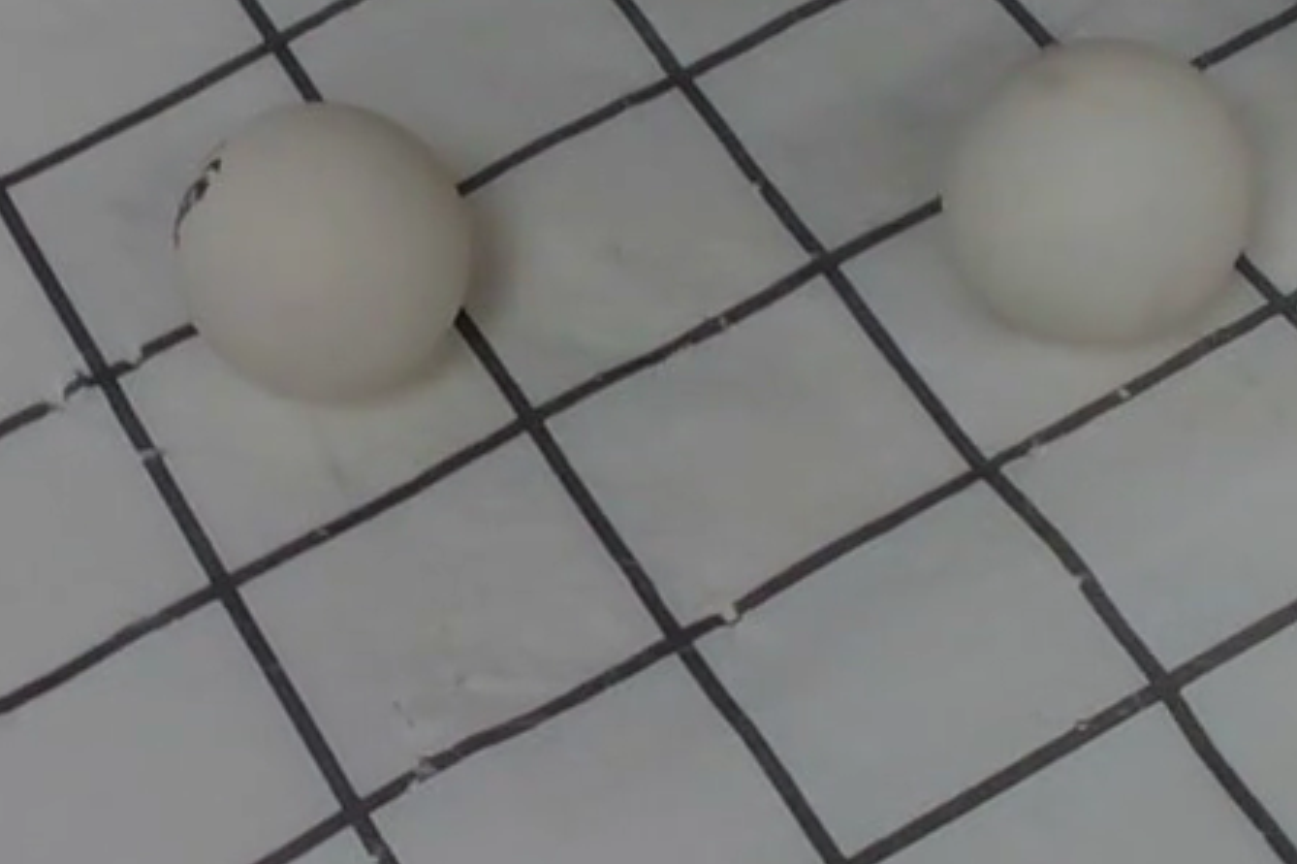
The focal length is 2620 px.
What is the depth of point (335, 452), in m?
0.36
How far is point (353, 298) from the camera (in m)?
0.34
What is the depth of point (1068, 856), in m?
0.32
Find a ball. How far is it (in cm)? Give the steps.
Pixel: (1097, 173)
Endpoints: (946, 194), (1254, 194)
Span in the image = 1254 - 946 = 308 px
Actual span: about 3.9 cm
Distance from the camera = focal length * actual span / span in the image = 2620 * 3.9 / 308 = 33.2 cm
